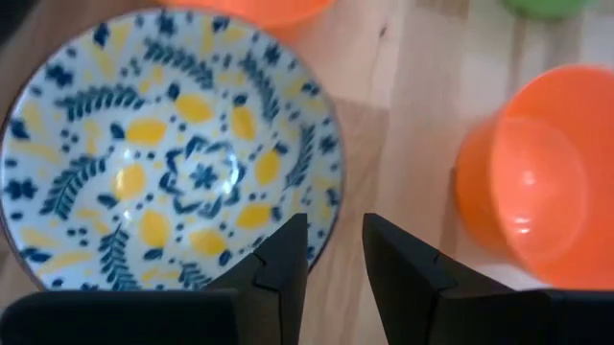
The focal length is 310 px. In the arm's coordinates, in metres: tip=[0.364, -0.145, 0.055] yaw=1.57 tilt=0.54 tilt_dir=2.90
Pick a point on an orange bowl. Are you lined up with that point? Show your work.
Orange bowl: at (535, 162)
Going straight down, the gripper lands at: (331, 230)
Error right in the image ≈ 0.143 m
Error up in the image ≈ 0.041 m
Image right, in the arm's axes = (cos(yaw), sin(yaw)) = (cos(1.57), sin(1.57)) = (0.001, 1.000)
Image up, in the arm's axes = (-sin(yaw), cos(yaw)) = (-1.000, 0.001)
Move = error right × image right + error up × image up = 0.143 × (0.001, 1.000) + 0.041 × (-1.000, 0.001) = (-0.041, 0.143) m
New position = tip + move = (0.364, -0.145) + (-0.041, 0.143) = (0.323, -0.002) m
Length of the move = √((-0.041)² + 0.143²) = 0.149 m
Lined up (within 0.02 m)? 0.149 ≥ 0.02, so no
